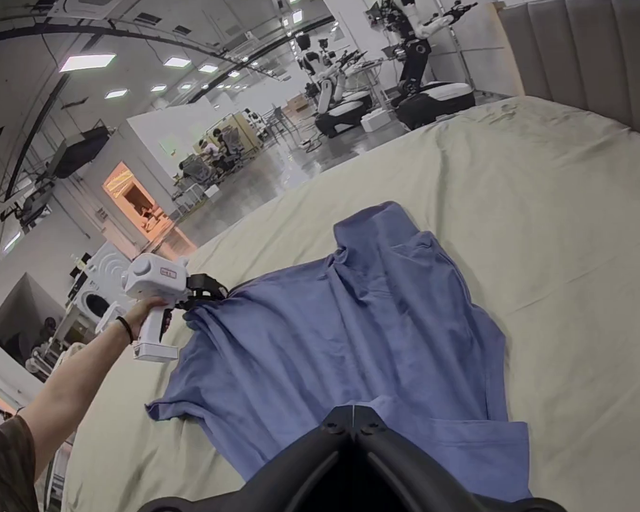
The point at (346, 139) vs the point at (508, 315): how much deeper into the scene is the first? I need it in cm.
Looks like 301.2 centimeters.

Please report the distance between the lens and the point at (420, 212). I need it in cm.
Its depth is about 44.1 centimeters.

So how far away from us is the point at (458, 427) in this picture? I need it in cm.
I'd say 17.3 centimeters.

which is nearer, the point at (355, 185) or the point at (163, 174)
I'd say the point at (355, 185).

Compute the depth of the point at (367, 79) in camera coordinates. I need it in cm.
About 334.7 centimeters from the camera.

